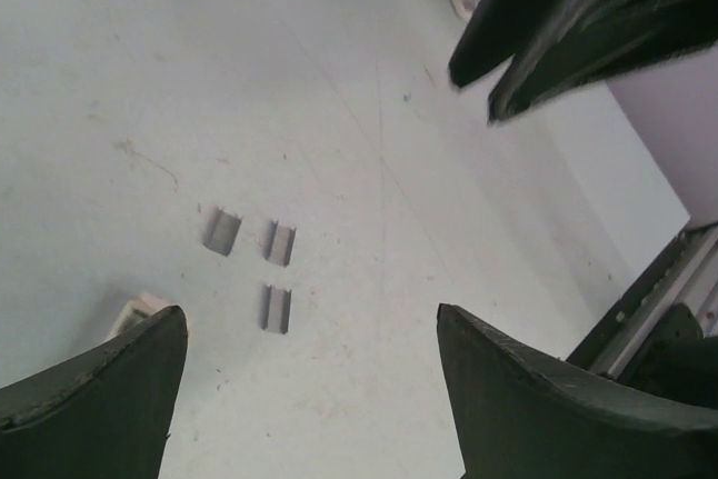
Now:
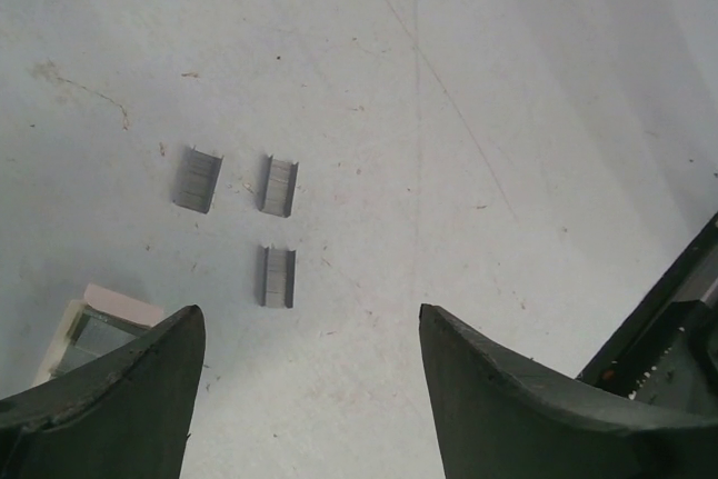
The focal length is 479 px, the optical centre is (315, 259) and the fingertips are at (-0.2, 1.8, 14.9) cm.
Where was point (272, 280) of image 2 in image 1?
[272, 311]
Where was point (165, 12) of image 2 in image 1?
[209, 119]
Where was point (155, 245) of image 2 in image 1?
[188, 274]
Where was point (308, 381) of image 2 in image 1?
[296, 394]
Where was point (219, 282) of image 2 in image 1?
[233, 308]
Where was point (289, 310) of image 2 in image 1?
[283, 336]
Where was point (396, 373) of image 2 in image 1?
[364, 398]
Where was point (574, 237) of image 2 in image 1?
[501, 310]
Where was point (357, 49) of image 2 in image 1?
[340, 157]
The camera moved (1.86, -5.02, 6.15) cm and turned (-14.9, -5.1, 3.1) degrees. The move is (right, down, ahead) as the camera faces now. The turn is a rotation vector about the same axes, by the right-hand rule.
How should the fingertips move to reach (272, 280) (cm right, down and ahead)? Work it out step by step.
Match in image 1: (272, 311)
Lens distortion: small
With the camera's turn undone = (272, 311) rotated by (14.9, 5.1, -3.1) degrees = (314, 187)
Disparity in y = 187 - 280 = -93 px
Pixels from centre = 187 - 259 = -72 px
Depth = (focal length * move down - pixels from centre * move ahead) / disparity = (479 * (-5.02) - (-72) * 6.15) / (-93) = (-2404.58 - (-442.8)) / (-93) = -1961.78 / (-93) = 21.1 cm
Right of the camera = (x - centre x) * depth / focal length = (272 - 315) * 21.1 / 479 = -1.9 cm
Down from the camera = (y - centre y) * depth / focal length = (280 - 259) * 21.1 / 479 = 0.9 cm
Offset = (right, down, depth) - fingertips = (-1.9, 0.9, 21.1) - (-0.2, 1.8, 14.9) = (-1.7, -0.9, 6.2) cm
Between the fingers? no
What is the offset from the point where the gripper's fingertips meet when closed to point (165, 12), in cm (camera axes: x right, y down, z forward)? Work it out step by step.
Match in image 1: (209, 119)
Lens distortion: small
With the camera's turn undone = (209, 119) rotated by (14.9, 5.1, -3.1) degrees = (232, -21)
Disparity in x = 232 - 165 = 67 px
Pixels from centre = 232 - 315 = -83 px
Depth = (focal length * move right - pixels from centre * move ahead) / disparity = (479 * 1.86 - (-83) * 6.15) / 67 = (890.94 - (-510.45)) / 67 = 1401.39 / 67 = 20.9 cm
Right of the camera = (x - centre x) * depth / focal length = (165 - 315) * 20.9 / 479 = -6.5 cm
Down from the camera = (y - centre y) * depth / focal length = (12 - 259) * 20.9 / 479 = -10.8 cm
Offset = (right, down, depth) - fingertips = (-6.5, -10.8, 20.9) - (-0.2, 1.8, 14.9) = (-6.3, -12.6, 6.0) cm
Between the fingers? no
